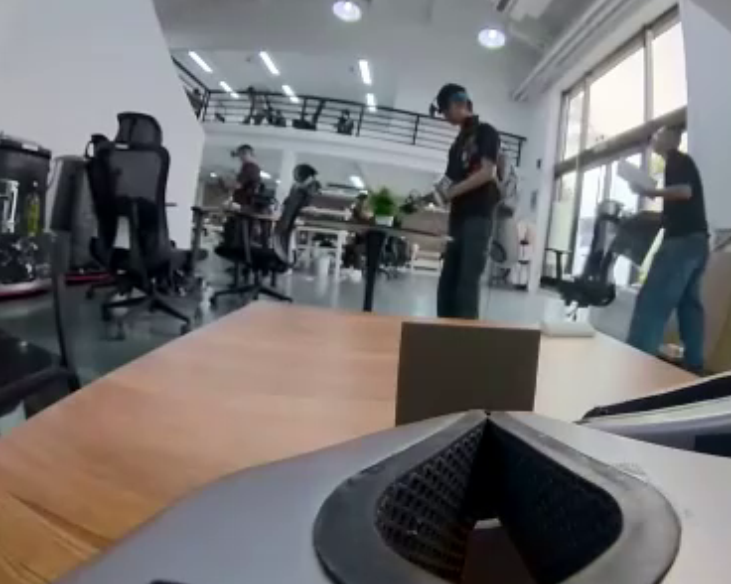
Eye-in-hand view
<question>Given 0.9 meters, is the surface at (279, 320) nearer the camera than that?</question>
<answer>Yep.</answer>
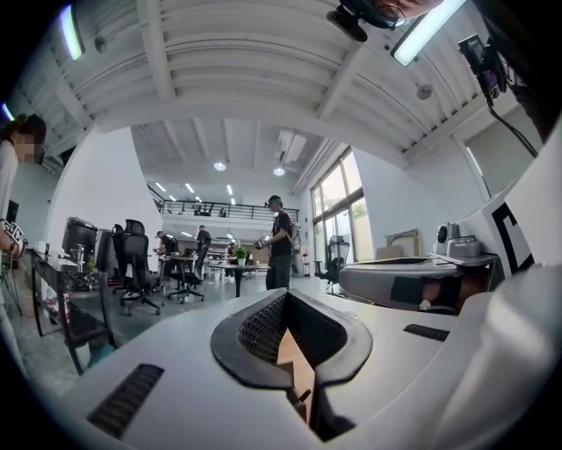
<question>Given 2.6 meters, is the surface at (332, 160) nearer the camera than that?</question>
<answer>Nope.</answer>
